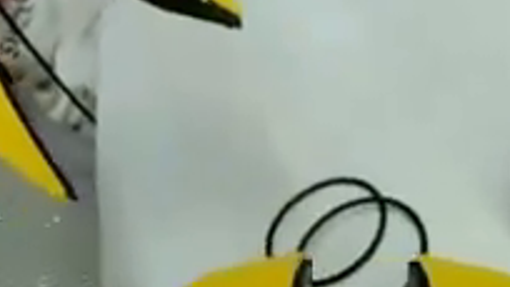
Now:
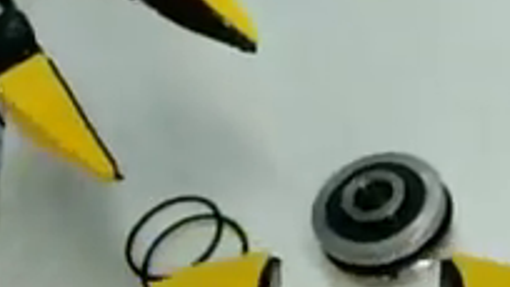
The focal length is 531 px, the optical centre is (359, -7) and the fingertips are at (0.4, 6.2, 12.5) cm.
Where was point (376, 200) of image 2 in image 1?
out of view
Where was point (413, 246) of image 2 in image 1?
out of view
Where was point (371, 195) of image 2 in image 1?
out of view
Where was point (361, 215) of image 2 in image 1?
out of view
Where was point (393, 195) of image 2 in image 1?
out of view
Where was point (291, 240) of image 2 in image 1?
[478, 213]
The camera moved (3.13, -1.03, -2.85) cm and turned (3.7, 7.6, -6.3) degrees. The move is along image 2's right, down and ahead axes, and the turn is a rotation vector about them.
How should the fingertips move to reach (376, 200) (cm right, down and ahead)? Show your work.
In image 1: out of view, so can't triangulate
Depth: about 15.2 cm
Right of the camera: about 0.5 cm
Down from the camera: about 6.3 cm
From the fingertips = (right, down, depth) - fingertips = (0.5, 6.3, 15.2) - (0.4, 6.2, 12.5) = (0.1, 0.1, 2.7) cm
Between the fingers? no
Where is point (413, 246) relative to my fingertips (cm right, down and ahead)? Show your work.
In image 1: out of view, so can't triangulate
Depth: about 13.6 cm
Right of the camera: about 1.5 cm
Down from the camera: about 7.1 cm
From the fingertips = (right, down, depth) - fingertips = (1.5, 7.1, 13.6) - (0.4, 6.2, 12.5) = (1.1, 0.9, 1.1) cm
Between the fingers? maybe
